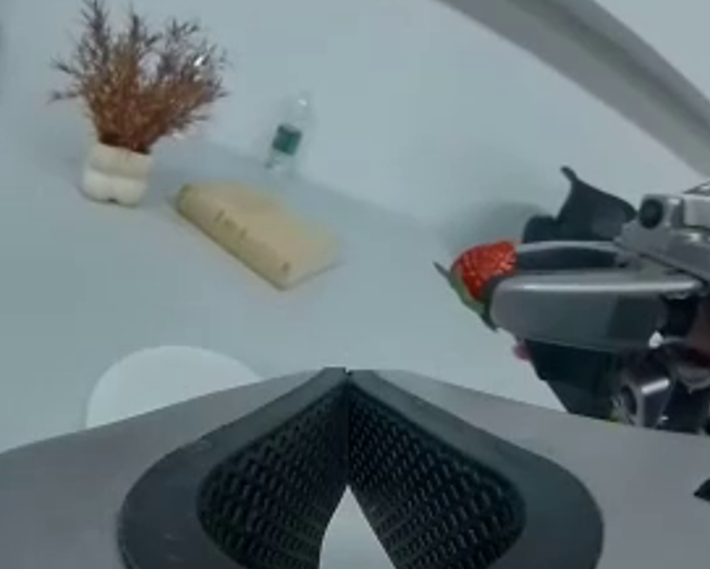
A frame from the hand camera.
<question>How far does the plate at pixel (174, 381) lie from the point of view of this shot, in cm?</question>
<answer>~31 centimetres</answer>
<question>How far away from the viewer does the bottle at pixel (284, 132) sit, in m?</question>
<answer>~0.88 metres</answer>
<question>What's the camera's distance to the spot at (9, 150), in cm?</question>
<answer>~44 centimetres</answer>
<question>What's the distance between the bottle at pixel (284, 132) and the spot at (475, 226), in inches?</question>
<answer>~24 inches</answer>
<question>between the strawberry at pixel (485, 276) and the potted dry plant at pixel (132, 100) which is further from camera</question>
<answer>The potted dry plant</answer>
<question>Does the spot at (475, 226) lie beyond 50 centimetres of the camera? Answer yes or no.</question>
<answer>Yes</answer>
